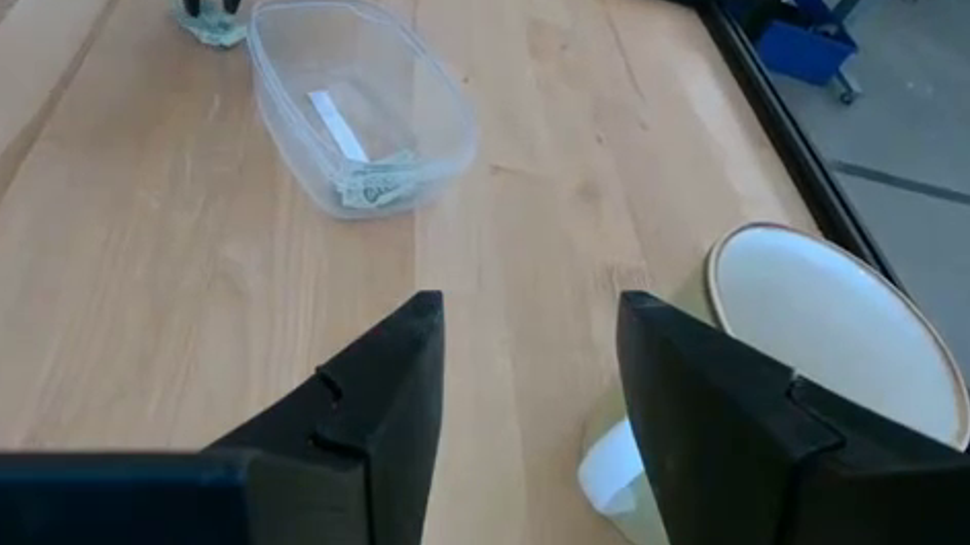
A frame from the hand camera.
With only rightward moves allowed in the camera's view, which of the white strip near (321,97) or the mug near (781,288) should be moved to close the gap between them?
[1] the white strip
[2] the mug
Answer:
[1]
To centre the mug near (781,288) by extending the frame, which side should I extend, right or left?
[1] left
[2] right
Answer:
[2]
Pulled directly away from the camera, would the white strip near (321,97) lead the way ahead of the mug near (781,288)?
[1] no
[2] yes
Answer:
[2]
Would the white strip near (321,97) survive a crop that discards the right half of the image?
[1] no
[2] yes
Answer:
[2]
